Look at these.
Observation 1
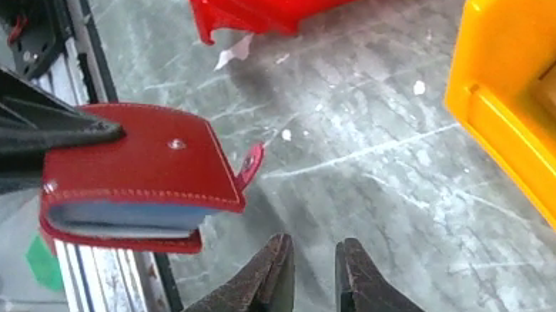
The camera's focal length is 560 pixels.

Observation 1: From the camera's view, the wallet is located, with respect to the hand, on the left.
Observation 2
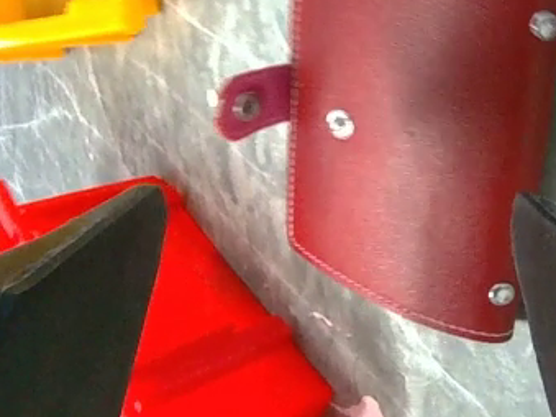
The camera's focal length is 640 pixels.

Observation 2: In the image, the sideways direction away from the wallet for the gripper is left.
